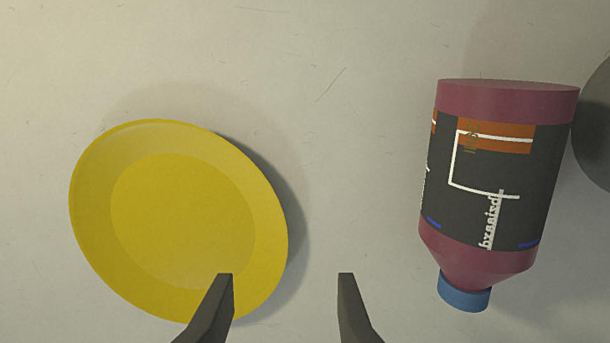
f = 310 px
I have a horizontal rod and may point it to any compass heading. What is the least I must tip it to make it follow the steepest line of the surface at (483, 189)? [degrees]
22 deg
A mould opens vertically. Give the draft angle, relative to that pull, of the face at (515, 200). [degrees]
88 deg
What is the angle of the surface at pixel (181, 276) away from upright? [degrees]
90 deg
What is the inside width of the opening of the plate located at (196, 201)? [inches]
6.9 in
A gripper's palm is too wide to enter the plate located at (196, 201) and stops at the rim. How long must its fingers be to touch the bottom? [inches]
0.4 in
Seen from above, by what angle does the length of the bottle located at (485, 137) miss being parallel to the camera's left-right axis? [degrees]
89 deg
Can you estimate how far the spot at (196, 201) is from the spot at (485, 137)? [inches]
7.9 in
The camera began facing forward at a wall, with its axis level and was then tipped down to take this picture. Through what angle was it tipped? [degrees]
67 deg
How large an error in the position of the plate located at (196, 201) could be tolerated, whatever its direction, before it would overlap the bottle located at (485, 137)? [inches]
3.5 in
